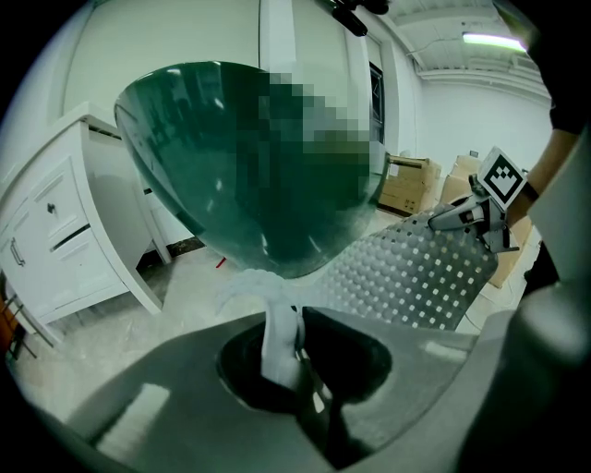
Q: Not the pixel distance, the real one: how far is the spot at <199, 266> from the spot at <393, 206>? No need to be exact. Write numbers in words.
A: one hundred fifty-two centimetres
Q: Quick one: depth of the spot at <186, 292>? No need to be exact. Write numbers in words.
A: forty-one centimetres
Q: i need the depth for the spot at <376, 220>
No need to be exact. Write numbers in words.
A: one hundred three centimetres
Q: Give me the range from the camera to the spot at <199, 266>. No need to be exact. Write numbers in words.
A: fifty-five centimetres
Q: What's the 3D distance the spot at <380, 121> to the spot at <186, 292>? No need to be exact. Write numbers in words.
A: two hundred fifty-eight centimetres
Q: Report the depth value at the spot at <183, 289>. No need to be exact. Write numbers in words.
A: forty-two centimetres
Q: Now find how far the spot at <183, 289> is from the spot at <400, 210>. No need to be exact. Write numbers in words.
A: one hundred fifty-eight centimetres
